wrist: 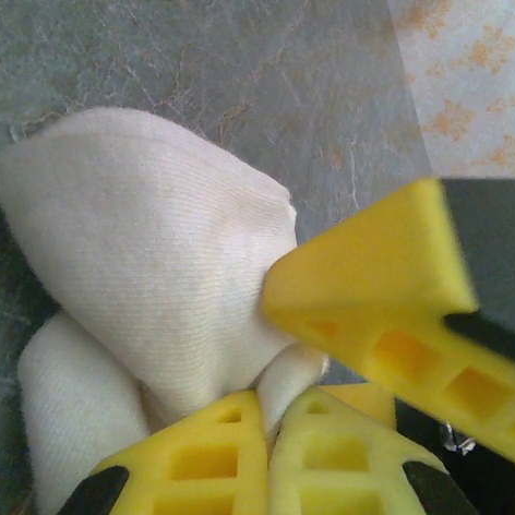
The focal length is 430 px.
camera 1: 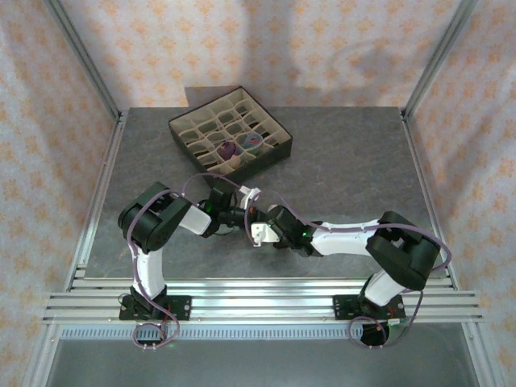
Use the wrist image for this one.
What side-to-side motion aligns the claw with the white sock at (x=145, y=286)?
Left 2.4 centimeters
